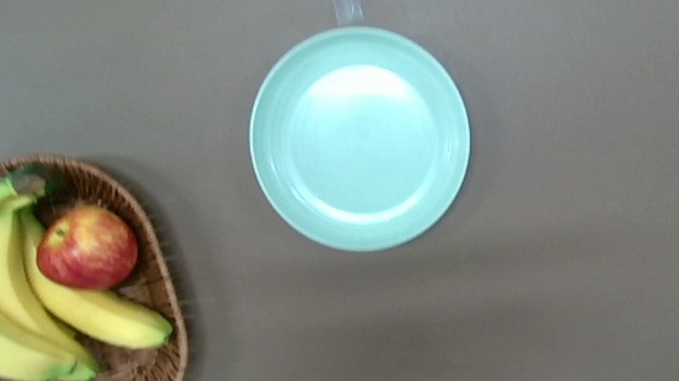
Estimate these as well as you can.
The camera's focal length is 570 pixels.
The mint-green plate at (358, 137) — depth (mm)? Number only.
535
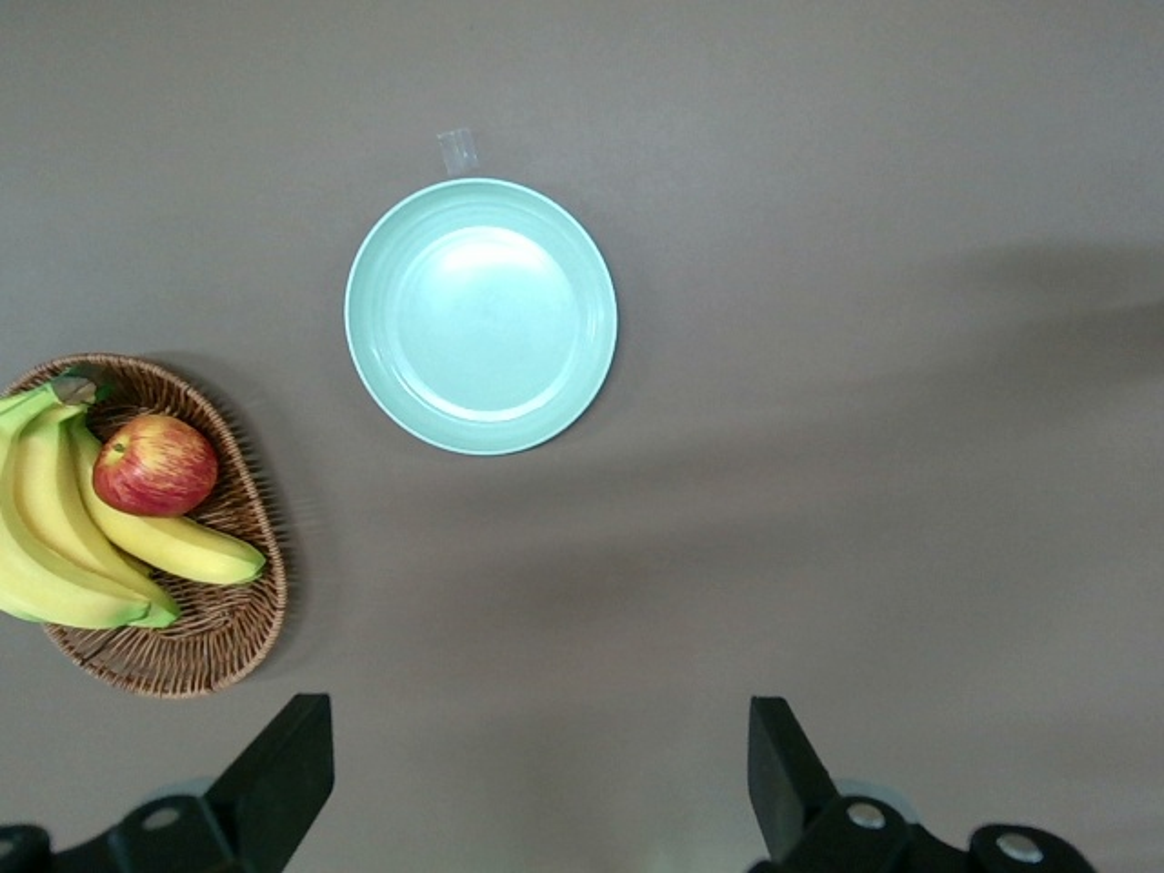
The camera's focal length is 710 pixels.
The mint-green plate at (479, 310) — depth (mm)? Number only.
532
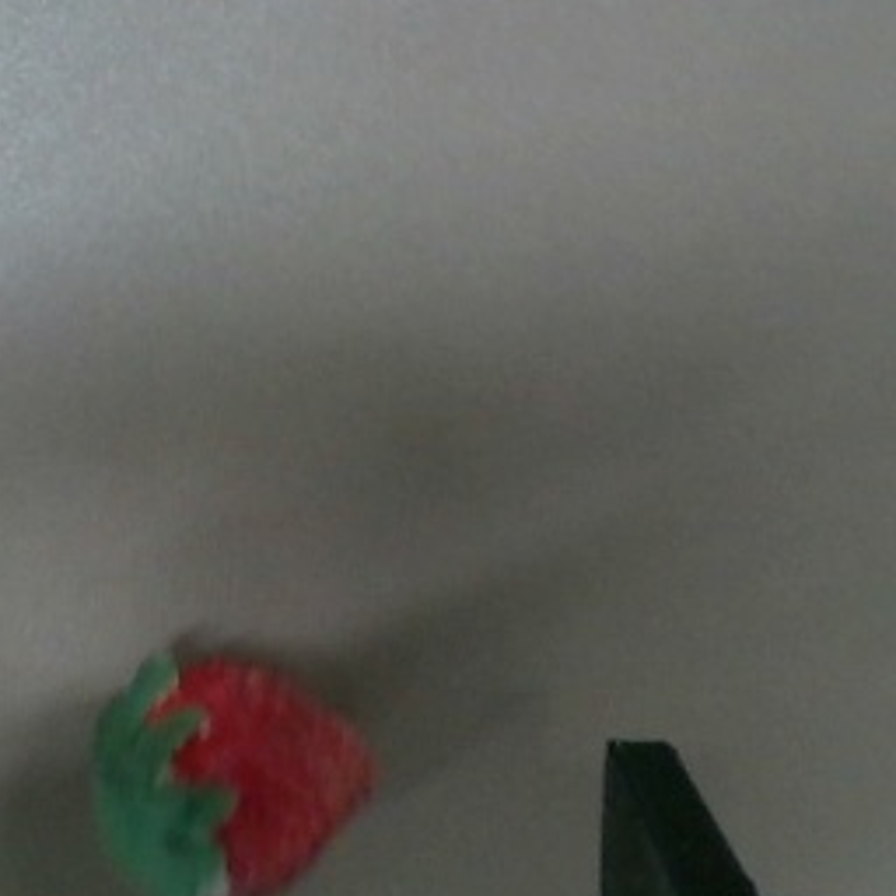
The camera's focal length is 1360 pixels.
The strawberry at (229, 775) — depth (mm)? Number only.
165
